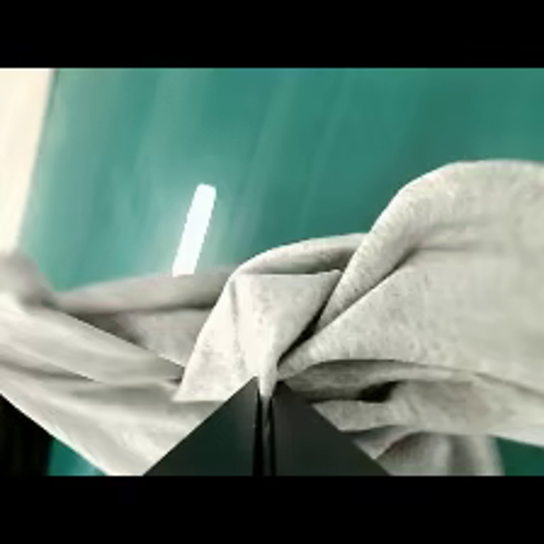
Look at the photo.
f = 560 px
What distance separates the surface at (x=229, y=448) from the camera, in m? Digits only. 0.119
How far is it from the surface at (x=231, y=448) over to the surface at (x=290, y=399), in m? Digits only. 0.032
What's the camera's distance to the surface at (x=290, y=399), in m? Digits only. 0.147
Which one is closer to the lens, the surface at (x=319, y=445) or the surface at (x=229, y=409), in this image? surface at (x=319, y=445)
